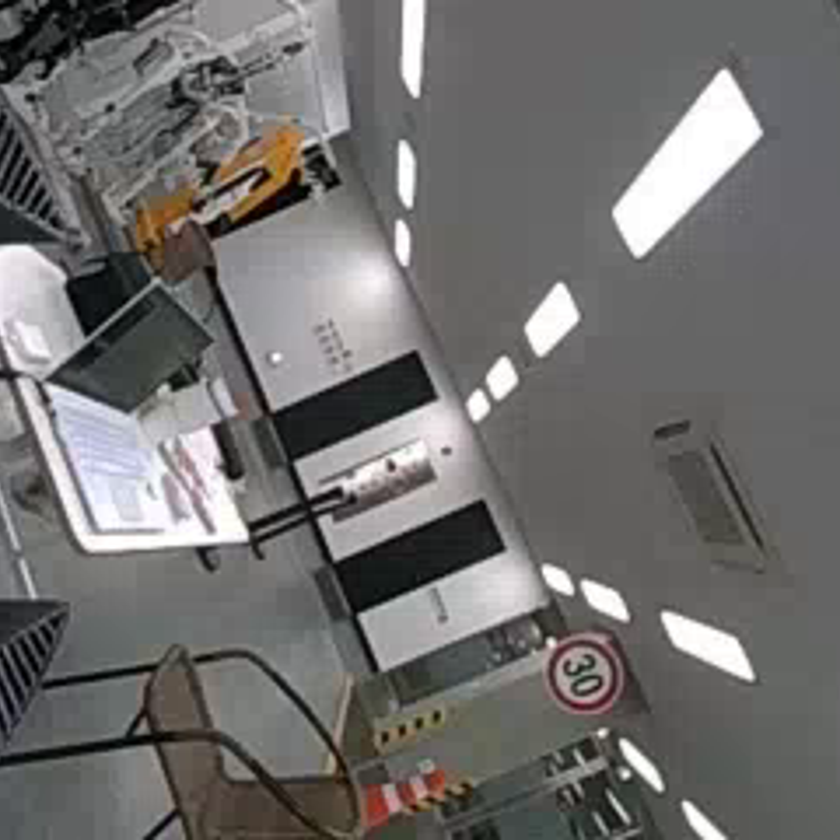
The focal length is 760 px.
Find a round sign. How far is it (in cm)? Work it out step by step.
Location: (582, 673)
Opposite edges: (544, 672), (628, 672)
Apparent size = 628 - 544 = 84 px
Physical size ≈ 50.3 cm
Distance from the camera = focal length · physical size / apparent size = 760 · 50.3 / 84 = 455.1 cm
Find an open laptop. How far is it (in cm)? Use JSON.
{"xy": [138, 344], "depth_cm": 126.2}
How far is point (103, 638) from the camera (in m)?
2.737
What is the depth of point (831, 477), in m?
2.976
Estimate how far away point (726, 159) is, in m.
2.641
